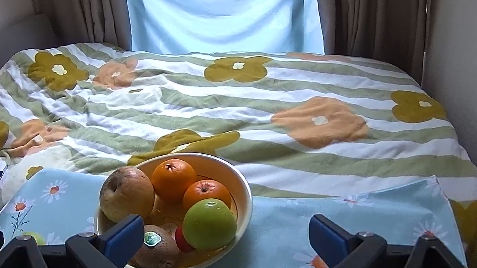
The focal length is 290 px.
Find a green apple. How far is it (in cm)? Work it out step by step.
Location: (208, 225)
Endpoints: (187, 242), (229, 209)
Size in pixels = √((229 - 187)² + (242 - 209)²) = 53 px
True size ≈ 5.5 cm
Depth = focal length · true size / size in pixels = 290 · 5.5 / 53 = 30.1 cm
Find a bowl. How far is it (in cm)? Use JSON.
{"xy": [167, 216], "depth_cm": 36.7}
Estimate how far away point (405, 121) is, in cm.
77.6
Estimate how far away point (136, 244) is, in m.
0.12
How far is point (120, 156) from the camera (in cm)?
81.4
